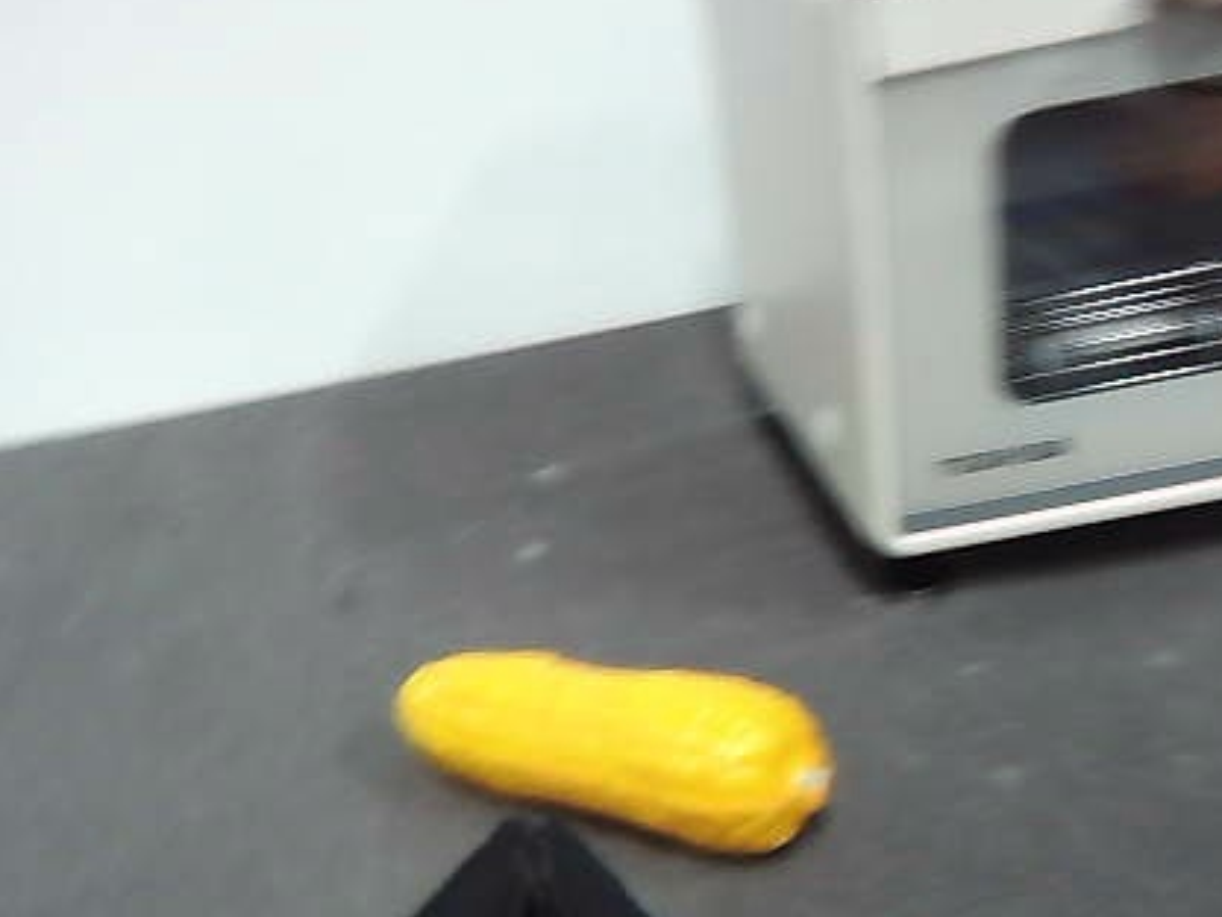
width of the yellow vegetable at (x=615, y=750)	1.6 inches.
